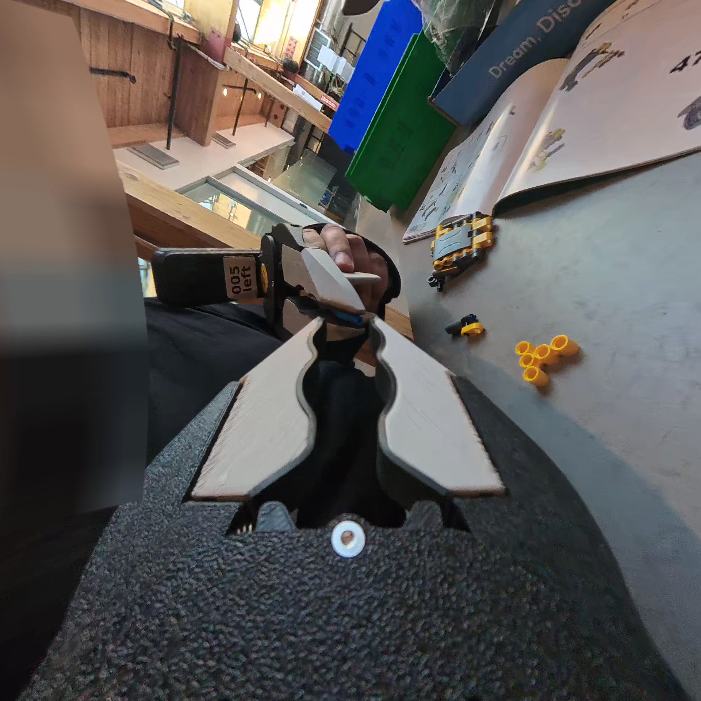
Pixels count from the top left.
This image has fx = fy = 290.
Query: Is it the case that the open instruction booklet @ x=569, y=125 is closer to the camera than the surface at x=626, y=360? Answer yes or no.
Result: no
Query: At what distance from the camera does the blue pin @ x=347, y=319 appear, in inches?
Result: 6.2
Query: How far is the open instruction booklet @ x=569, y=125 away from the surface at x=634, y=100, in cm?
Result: 3.2
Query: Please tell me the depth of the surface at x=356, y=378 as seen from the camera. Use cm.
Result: 35.0
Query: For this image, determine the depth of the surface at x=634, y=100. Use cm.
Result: 15.1
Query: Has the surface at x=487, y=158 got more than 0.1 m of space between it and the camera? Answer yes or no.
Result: yes
